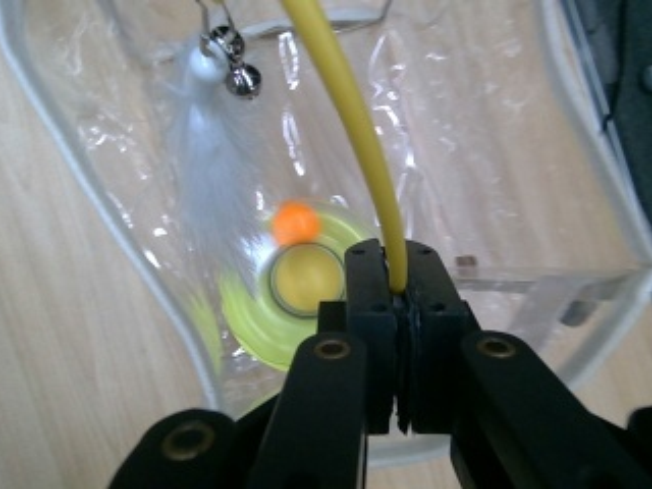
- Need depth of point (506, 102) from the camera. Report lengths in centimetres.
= 38
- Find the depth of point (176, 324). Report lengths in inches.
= 13
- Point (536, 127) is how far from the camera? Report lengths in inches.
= 15
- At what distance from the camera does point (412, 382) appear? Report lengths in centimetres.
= 8
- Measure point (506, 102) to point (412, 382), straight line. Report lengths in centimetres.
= 37
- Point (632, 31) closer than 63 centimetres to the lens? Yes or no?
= No
